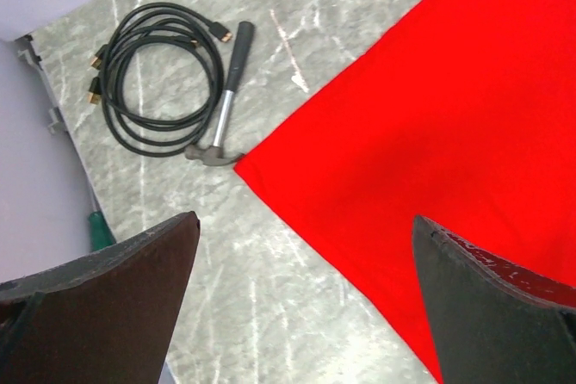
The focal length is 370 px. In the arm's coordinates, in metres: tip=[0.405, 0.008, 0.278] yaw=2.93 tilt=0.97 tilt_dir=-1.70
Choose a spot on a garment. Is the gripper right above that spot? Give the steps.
Garment: pixel (495, 127)
Where the gripper would land: (339, 214)
Gap right in the image ≈ 0.165 m
Gap up in the image ≈ 0.094 m
Image right, in the arm's axes = (cos(yaw), sin(yaw)) = (cos(2.93), sin(2.93)) = (-0.978, 0.210)
Image up, in the arm's axes = (-sin(yaw), cos(yaw)) = (-0.210, -0.978)
Move = gap right × image right + gap up × image up = 0.165 × (-0.978, 0.210) + 0.094 × (-0.210, -0.978) = (-0.181, -0.057) m
New position = tip + move = (0.405, 0.008) + (-0.181, -0.057) = (0.224, -0.049) m
Distance to move = √((-0.181)² + (-0.057)²) = 0.190 m
Lined up (within 0.02 m)? 0.190 ≥ 0.02, so no
